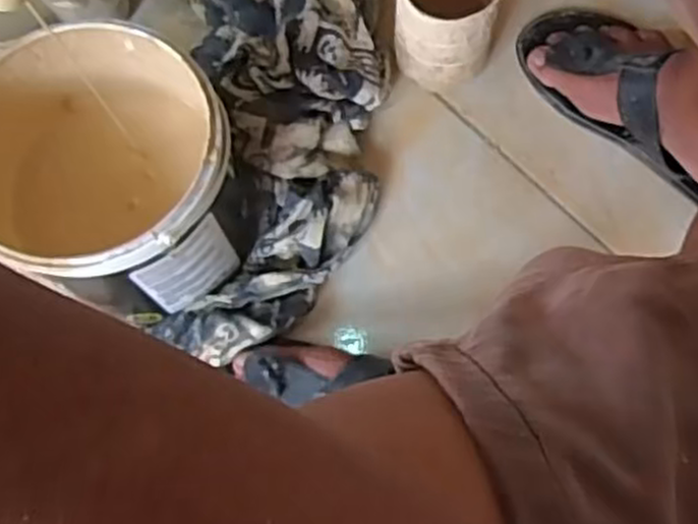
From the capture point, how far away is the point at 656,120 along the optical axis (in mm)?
643

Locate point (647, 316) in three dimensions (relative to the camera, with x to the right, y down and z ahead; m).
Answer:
(0.104, 0.019, 0.274)

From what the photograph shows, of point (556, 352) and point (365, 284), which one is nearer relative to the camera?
point (556, 352)

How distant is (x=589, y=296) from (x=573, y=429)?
3.69 inches

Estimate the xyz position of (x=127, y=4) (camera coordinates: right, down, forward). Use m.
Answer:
(-0.207, -0.241, 0.737)

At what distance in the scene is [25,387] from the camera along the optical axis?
0.344 feet

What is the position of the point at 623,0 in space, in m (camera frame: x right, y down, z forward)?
(0.262, -0.249, 0.737)

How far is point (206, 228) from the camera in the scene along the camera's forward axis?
574 mm

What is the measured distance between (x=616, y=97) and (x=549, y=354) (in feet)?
1.526

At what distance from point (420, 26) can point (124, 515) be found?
581mm

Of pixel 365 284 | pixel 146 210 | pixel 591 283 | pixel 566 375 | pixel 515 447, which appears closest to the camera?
pixel 515 447

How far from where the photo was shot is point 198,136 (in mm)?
627

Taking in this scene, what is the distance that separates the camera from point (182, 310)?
0.635 meters

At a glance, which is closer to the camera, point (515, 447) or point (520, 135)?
point (515, 447)

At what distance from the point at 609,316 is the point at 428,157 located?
450 mm

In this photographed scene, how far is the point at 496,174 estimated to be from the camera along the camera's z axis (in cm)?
70.5

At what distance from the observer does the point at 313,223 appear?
64.4 centimetres

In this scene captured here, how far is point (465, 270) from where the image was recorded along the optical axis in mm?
680

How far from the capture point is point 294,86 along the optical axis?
0.672 metres

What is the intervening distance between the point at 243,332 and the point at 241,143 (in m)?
0.162

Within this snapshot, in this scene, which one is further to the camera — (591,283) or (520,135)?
(520,135)

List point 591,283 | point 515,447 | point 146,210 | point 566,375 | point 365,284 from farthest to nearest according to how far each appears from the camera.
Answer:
point 365,284, point 146,210, point 591,283, point 566,375, point 515,447

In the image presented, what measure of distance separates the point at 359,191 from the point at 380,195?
0.024 meters
